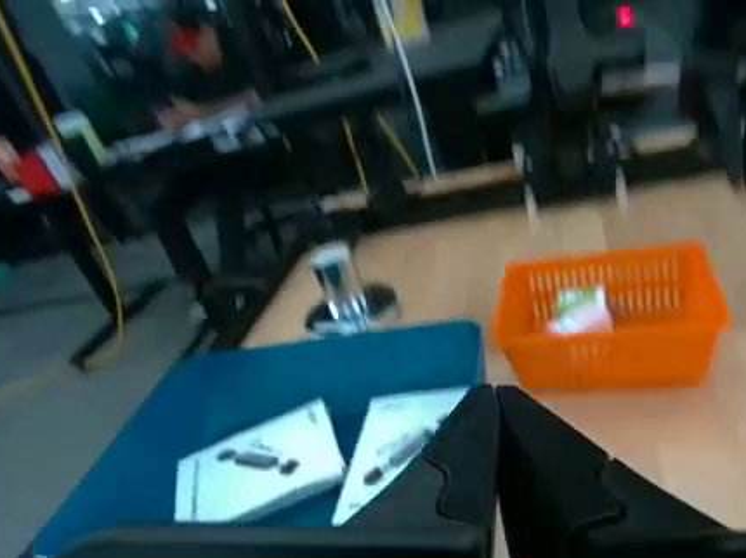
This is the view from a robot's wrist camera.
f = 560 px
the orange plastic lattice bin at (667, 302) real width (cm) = 15.2
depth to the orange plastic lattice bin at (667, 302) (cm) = 45.4
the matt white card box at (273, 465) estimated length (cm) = 11.8
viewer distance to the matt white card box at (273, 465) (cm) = 39.7
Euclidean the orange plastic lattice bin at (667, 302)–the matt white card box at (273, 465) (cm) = 33.0
